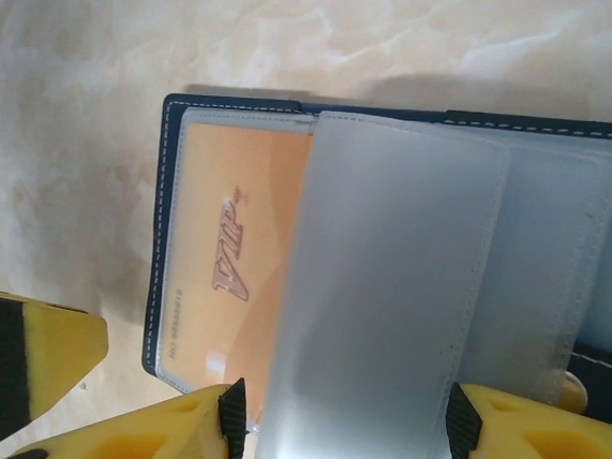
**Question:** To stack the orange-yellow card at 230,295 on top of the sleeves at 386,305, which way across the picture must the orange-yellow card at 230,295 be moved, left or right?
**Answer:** right

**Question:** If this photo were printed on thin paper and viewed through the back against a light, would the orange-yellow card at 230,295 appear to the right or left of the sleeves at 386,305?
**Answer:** right

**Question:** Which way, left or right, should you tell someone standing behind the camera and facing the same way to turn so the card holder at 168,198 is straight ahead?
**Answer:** left

